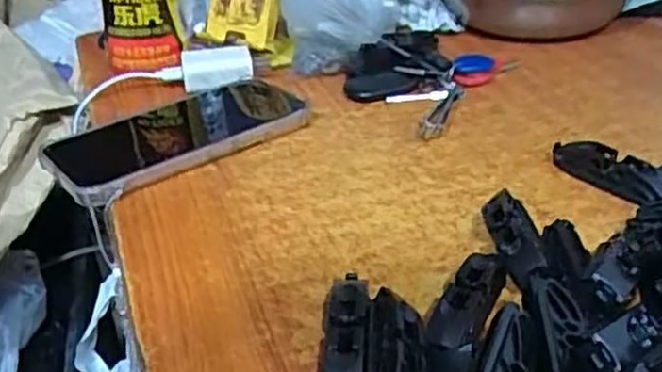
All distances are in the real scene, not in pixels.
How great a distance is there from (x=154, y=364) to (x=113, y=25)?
1.147 ft

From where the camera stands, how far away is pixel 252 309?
1.102 ft

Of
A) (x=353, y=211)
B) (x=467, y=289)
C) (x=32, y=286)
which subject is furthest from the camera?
(x=32, y=286)

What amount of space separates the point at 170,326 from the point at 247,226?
87 mm

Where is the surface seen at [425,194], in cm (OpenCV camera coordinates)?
(5.5, 0.5, 41.7)

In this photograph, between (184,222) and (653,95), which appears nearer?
(184,222)

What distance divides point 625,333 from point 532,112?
0.28 m

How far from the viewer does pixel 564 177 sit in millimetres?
423

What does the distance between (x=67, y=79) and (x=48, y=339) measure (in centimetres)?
29.6

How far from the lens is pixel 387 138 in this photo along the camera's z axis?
0.48m

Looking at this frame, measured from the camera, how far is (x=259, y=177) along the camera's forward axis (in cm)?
44.3

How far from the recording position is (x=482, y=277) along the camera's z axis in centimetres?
32.0

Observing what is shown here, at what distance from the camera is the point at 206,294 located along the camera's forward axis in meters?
0.35

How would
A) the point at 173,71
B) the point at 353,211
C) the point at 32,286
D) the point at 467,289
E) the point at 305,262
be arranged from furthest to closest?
the point at 32,286 > the point at 173,71 > the point at 353,211 > the point at 305,262 > the point at 467,289

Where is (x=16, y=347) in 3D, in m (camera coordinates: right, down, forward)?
(-0.332, 0.171, 0.762)

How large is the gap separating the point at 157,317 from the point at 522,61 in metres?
0.38

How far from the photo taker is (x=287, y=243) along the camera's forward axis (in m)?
0.38

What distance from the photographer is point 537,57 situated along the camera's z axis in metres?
0.59

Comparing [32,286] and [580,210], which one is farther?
[32,286]

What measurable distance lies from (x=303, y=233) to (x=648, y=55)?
35.4 cm

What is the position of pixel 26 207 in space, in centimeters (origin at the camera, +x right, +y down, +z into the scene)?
(-28.8, 2.1, 68.9)

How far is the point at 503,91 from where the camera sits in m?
0.53

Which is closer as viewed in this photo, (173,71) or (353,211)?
(353,211)
